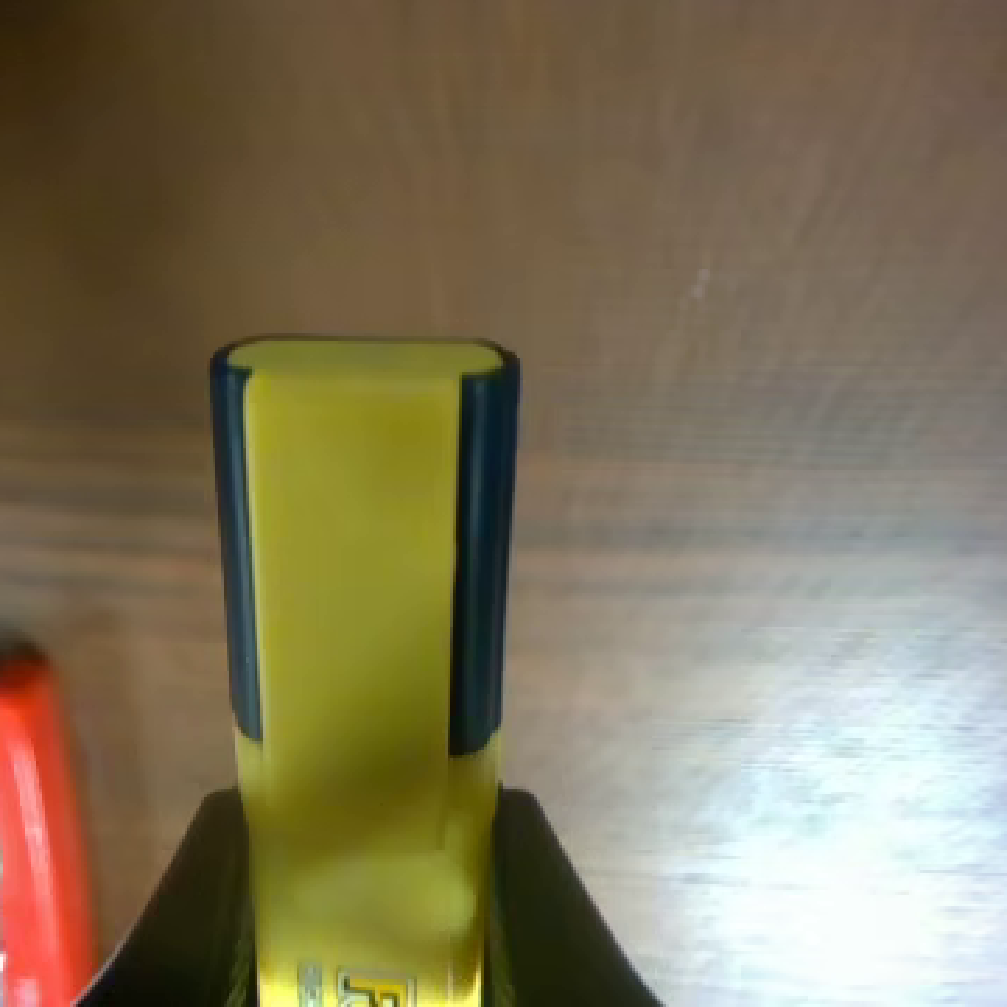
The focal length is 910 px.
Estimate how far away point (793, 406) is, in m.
0.181
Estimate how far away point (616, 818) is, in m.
0.209
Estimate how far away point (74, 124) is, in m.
0.180
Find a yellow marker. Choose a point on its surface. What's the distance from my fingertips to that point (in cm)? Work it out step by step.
Where the fingertips would meet: pixel (373, 833), depth ≈ 9.5 cm
Yellow marker: pixel (362, 423), depth ≈ 6.6 cm
Forward = object depth - fingertip depth = 6.6 - 9.5 = -2.9 cm
Right of the fingertips ≈ -0.1 cm
Down from the fingertips ≈ -4.0 cm
Distance = sqrt(forward^2 + right^2 + down^2) = sqrt((-2.9)^2 + (-0.1)^2 + (-4.0)^2) = 4.9 cm
